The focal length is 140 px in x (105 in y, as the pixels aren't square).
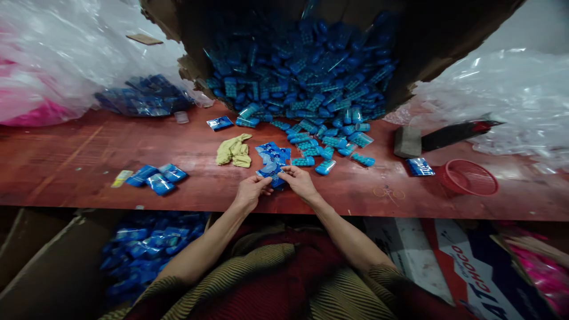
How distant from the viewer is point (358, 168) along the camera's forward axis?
0.42 metres

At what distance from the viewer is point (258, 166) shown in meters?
0.40

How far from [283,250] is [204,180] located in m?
0.29

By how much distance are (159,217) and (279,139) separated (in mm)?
552

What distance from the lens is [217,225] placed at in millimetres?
261

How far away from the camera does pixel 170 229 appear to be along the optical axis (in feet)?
1.47

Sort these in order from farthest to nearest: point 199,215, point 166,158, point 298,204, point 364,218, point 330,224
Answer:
point 364,218
point 199,215
point 166,158
point 298,204
point 330,224

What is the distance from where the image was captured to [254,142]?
1.465 feet

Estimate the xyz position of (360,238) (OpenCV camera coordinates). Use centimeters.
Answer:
(15.4, 20.1, 27.1)

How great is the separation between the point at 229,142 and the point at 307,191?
283mm

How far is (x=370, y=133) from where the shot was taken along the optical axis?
50.0 cm

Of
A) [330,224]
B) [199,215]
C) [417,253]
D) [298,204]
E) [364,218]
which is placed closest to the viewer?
[330,224]

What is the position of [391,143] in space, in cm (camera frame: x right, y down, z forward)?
(38.5, -8.0, 48.7)

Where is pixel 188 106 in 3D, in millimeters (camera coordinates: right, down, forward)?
(-320, -251, 488)

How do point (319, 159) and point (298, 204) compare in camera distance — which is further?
point (319, 159)

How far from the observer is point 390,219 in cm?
76.9

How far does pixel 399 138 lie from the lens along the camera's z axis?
0.48m

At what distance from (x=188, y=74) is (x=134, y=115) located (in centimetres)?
24.9

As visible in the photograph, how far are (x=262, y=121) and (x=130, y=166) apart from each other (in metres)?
0.42

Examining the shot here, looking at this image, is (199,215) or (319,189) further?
(199,215)

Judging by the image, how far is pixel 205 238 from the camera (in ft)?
0.82

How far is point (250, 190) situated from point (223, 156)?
168mm

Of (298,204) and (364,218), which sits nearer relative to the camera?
(298,204)
